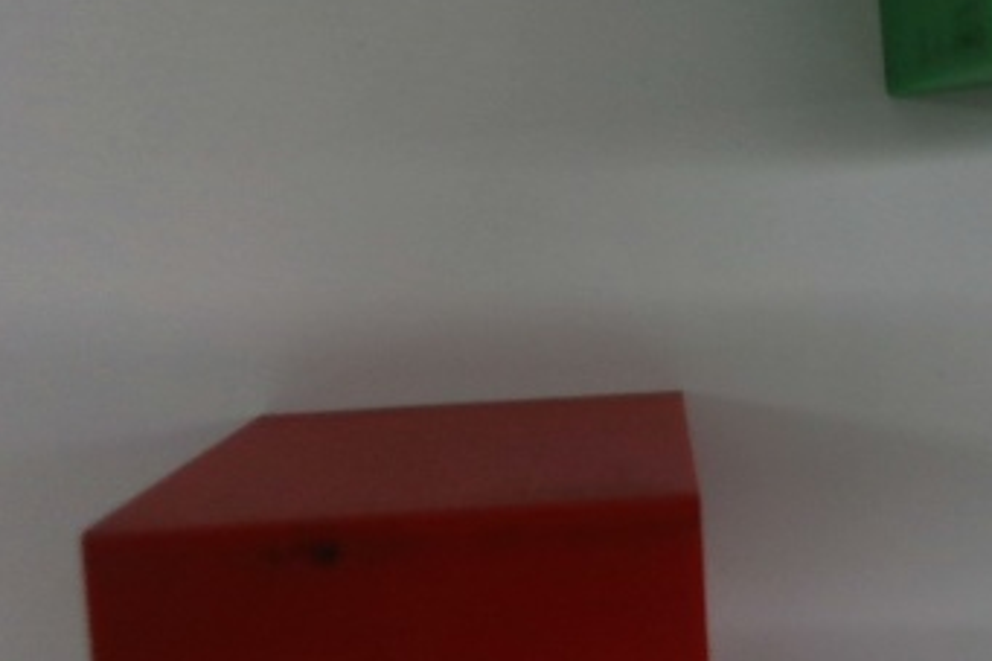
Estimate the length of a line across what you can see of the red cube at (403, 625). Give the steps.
Physical size: about 5.2 cm
Endpoints: (91, 644), (706, 608)
Size in the image = sqrt((706 - 91)^2 + (644 - 608)^2) = 616 px
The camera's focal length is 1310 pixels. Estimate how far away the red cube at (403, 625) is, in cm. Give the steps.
Depth = focal length * physical size / size in the image = 1310 * 5.2 / 616 = 11.1 cm
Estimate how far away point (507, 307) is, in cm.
16.4
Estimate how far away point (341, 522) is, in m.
0.110
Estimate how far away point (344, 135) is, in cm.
16.1
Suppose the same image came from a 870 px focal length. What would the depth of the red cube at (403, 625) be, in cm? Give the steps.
Depth = focal length * physical size / size in the image = 870 * 5.2 / 616 = 7.3 cm
